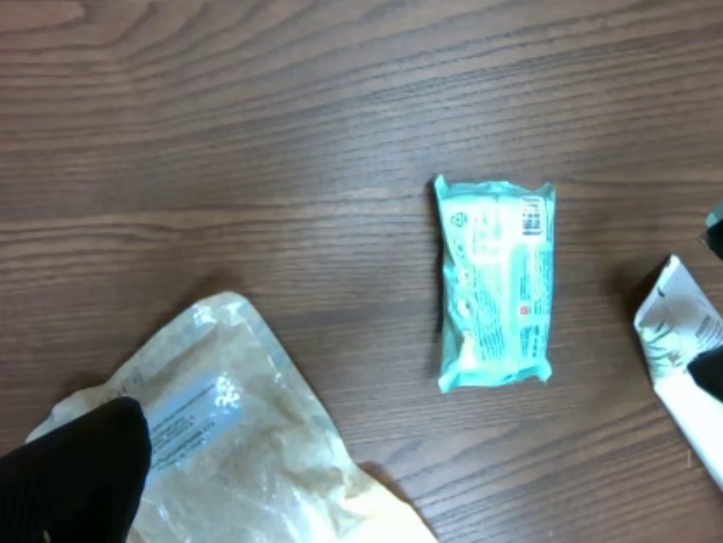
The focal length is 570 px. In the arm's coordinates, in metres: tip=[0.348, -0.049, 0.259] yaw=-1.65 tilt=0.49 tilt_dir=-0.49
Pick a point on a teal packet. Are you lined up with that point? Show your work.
Teal packet: pixel (496, 217)
Spot straight below the gripper: (344, 279)
Gap right in the image ≈ 0.090 m
Gap up in the image ≈ 0.039 m
Image right, in the arm's axes = (cos(yaw), sin(yaw)) = (cos(-1.65), sin(-1.65)) = (-0.079, -0.997)
Image up, in the arm's axes = (-sin(yaw), cos(yaw)) = (0.997, -0.079)
Move = gap right * image right + gap up * image up = 0.090 * (-0.079, -0.997) + 0.039 * (0.997, -0.079) = (0.032, -0.093) m
Target = tip + move = (0.348, -0.049) + (0.032, -0.093) = (0.380, -0.142) m
Length of the move = sqrt(0.032^2 + (-0.093)^2) = 0.098 m
Lined up (within 0.02 m)? 0.098 >= 0.02, so no
